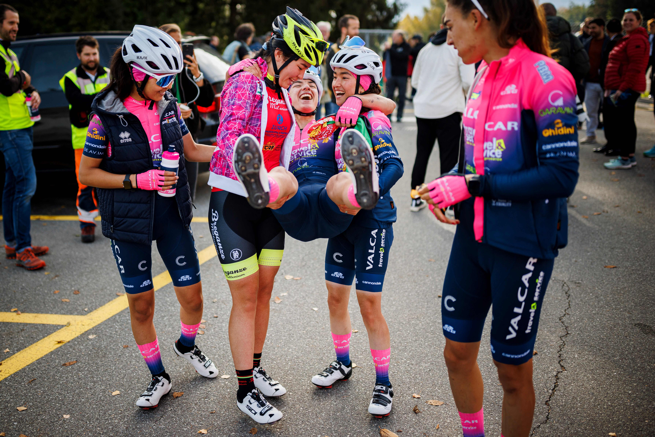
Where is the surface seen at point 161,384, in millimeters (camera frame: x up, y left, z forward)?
(-1023, 1023, 3008)

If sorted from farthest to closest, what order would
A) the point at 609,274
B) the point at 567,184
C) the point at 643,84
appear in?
the point at 643,84 > the point at 609,274 > the point at 567,184

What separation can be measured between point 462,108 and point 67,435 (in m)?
5.17

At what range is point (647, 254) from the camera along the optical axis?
16.3ft

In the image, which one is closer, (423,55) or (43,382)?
(43,382)

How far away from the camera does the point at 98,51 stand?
21.1ft

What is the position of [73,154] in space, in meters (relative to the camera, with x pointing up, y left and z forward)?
(0.88, 3.46, 6.68)

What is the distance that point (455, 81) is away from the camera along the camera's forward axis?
598 centimetres

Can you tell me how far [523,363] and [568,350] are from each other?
5.27ft

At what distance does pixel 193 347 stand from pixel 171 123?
1.47 m

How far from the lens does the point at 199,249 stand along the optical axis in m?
5.46

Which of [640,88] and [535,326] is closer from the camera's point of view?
[535,326]

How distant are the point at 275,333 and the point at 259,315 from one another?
0.83m

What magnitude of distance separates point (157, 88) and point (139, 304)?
127 centimetres

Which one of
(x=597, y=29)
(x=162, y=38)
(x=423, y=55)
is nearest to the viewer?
(x=162, y=38)

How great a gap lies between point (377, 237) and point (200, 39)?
5.75 metres

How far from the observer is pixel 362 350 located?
3.55m

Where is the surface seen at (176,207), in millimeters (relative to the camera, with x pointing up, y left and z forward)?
(70, 935, 3029)

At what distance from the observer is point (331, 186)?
255 centimetres

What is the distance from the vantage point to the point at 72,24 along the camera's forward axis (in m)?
12.8

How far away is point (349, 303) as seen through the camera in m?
4.27

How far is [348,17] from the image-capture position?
842 cm

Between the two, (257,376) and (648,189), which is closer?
(257,376)
